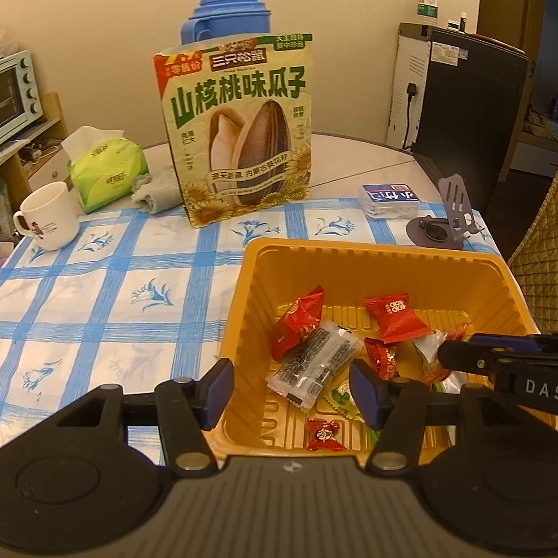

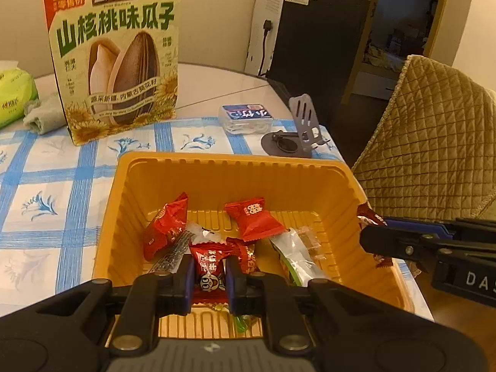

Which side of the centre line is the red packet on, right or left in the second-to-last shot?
right
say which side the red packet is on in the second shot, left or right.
left
